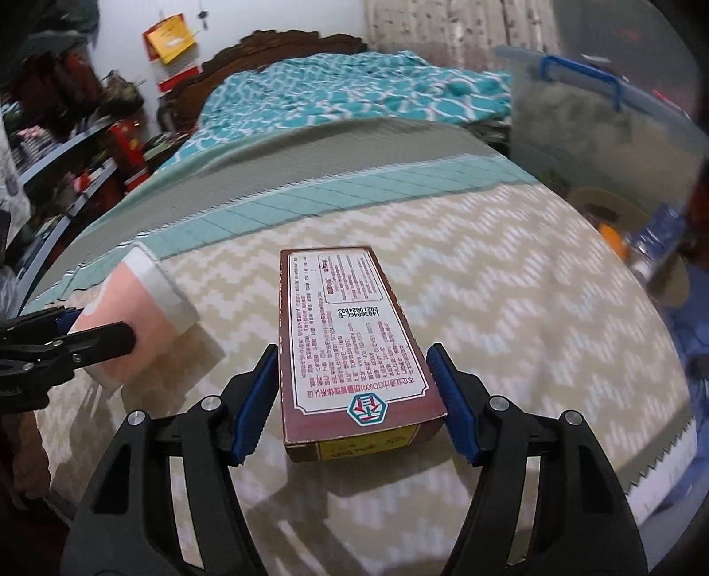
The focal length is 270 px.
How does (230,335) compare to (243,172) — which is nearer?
(230,335)

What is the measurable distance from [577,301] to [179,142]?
2115mm

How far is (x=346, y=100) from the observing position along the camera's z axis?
65.2cm

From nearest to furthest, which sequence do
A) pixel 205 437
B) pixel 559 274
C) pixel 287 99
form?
pixel 205 437
pixel 559 274
pixel 287 99

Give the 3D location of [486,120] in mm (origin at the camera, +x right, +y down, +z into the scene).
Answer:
(284, -353, 460)

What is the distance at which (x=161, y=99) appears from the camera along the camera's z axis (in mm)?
1365

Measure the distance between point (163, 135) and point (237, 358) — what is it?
87.96 inches

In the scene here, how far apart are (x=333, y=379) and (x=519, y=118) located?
0.582m

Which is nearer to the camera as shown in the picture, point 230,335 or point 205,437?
point 205,437

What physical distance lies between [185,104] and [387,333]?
2.392 meters

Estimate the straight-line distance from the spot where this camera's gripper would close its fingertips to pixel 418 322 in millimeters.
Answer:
49

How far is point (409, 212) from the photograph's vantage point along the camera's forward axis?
0.237 metres

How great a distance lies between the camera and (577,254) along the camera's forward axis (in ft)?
0.559

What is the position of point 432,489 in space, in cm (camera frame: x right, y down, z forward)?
(3.5, 9.2, 9.4)

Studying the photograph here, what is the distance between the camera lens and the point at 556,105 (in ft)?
0.944

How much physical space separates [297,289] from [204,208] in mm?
278

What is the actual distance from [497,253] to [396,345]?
125mm

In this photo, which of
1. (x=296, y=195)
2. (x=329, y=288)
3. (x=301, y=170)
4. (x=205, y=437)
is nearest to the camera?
(x=205, y=437)

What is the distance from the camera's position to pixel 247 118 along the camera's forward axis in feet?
3.078

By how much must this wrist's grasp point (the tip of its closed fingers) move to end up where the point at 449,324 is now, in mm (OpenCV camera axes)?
(55, -13, 23)

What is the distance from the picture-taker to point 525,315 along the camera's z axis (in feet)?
0.471

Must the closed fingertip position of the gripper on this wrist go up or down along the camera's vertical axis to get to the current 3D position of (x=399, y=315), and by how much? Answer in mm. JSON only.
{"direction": "up", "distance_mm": 22}

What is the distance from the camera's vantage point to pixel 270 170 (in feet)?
1.228

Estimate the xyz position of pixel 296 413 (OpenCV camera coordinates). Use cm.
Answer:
(-2.0, 4.4, 8.4)

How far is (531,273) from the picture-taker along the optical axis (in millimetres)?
164

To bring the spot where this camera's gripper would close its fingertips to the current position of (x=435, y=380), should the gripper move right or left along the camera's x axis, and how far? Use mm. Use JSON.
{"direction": "right", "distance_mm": 31}

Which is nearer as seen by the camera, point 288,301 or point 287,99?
point 288,301
